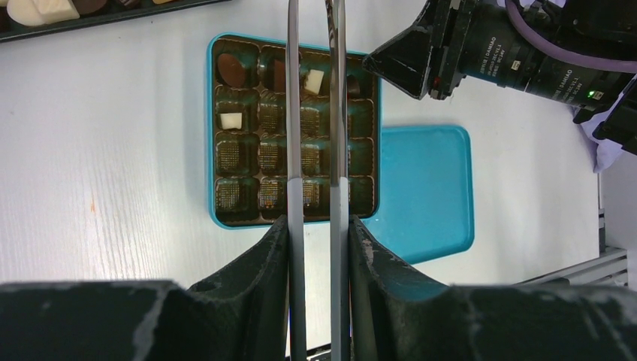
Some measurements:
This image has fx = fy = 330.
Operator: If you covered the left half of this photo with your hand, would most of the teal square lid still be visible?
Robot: yes
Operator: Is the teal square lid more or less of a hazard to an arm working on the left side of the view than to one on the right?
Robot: less
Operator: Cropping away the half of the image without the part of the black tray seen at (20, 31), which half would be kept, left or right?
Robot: left
